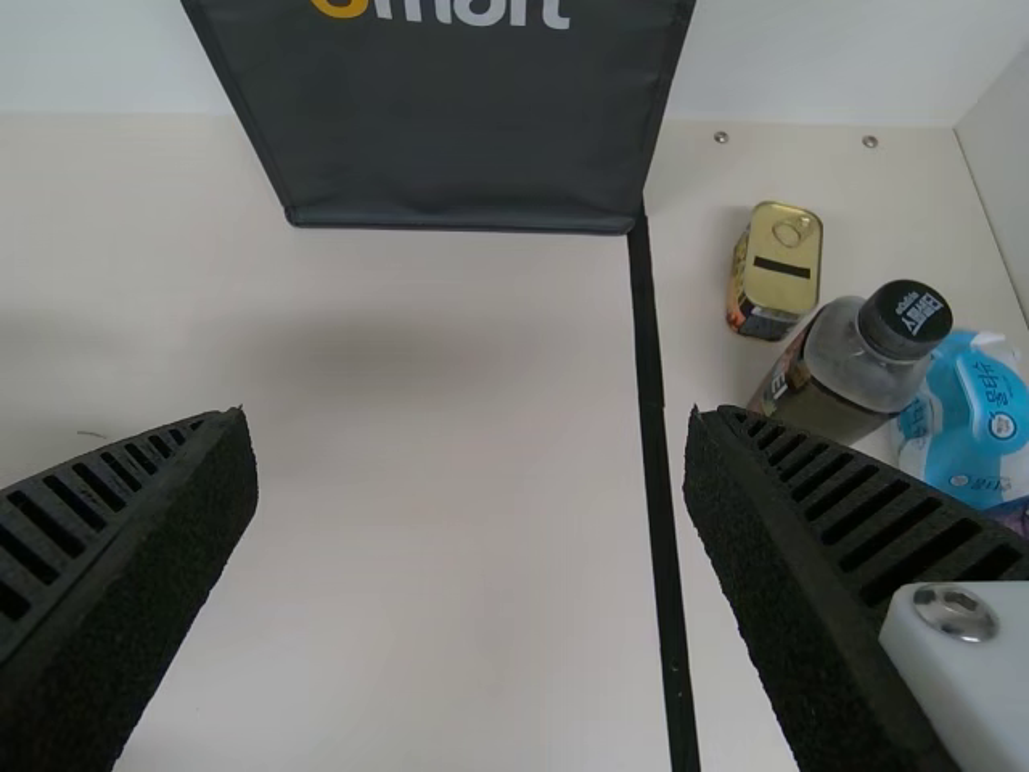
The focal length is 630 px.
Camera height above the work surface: 17.2 inches
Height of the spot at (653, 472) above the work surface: 0.0 inches
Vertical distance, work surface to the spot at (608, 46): 7.0 inches
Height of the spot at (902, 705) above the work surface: 14.7 inches
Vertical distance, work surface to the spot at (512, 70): 6.2 inches
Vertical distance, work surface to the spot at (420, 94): 5.4 inches
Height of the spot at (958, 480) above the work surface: 1.4 inches
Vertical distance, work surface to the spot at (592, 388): 0.0 inches
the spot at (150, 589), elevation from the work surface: 13.9 inches
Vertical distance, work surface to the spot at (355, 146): 3.4 inches
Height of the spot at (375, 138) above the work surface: 3.7 inches
